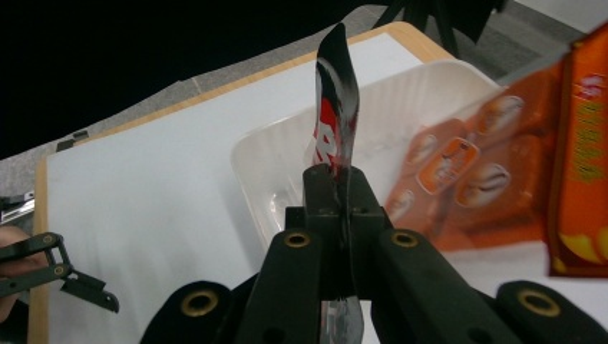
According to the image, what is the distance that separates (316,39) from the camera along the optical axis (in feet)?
4.763

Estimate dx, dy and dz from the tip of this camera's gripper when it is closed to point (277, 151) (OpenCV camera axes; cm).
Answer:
(-3.2, -2.5, 17.1)

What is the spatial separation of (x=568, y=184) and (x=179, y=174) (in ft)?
1.120

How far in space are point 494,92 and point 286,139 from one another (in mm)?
178

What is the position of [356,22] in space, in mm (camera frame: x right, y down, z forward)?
(261, -737, 1532)

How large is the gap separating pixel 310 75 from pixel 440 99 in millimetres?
186

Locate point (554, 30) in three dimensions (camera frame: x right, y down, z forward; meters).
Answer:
(1.118, -0.628, 1.380)

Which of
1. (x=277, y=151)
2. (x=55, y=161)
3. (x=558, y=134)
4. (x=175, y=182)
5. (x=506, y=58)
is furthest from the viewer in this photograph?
(x=506, y=58)

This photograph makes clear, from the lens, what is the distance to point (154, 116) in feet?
1.405

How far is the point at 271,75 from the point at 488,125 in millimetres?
309

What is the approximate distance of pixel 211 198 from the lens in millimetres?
336

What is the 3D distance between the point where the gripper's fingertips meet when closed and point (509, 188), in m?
0.127

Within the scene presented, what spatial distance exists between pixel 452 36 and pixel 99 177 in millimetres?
1366

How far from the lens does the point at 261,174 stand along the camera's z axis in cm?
29.1

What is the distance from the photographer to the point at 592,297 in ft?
0.826

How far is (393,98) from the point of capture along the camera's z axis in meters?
0.305

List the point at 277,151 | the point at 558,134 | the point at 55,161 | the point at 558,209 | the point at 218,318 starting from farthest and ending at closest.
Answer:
the point at 55,161
the point at 277,151
the point at 558,134
the point at 558,209
the point at 218,318

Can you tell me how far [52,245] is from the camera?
21.0 cm

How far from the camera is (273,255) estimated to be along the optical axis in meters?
0.065

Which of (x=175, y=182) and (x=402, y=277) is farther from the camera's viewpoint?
(x=175, y=182)

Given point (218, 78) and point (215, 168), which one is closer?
point (215, 168)

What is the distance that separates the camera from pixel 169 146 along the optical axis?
1.255 feet

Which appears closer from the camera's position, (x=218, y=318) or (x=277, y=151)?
(x=218, y=318)

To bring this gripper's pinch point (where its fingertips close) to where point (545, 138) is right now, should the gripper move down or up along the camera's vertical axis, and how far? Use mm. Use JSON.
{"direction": "up", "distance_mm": 26}

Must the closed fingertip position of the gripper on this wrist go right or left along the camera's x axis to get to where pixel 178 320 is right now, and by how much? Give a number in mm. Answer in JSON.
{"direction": "left", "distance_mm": 29}

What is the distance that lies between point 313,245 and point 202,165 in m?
0.318

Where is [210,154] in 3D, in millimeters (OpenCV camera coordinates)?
(-111, -21, 371)
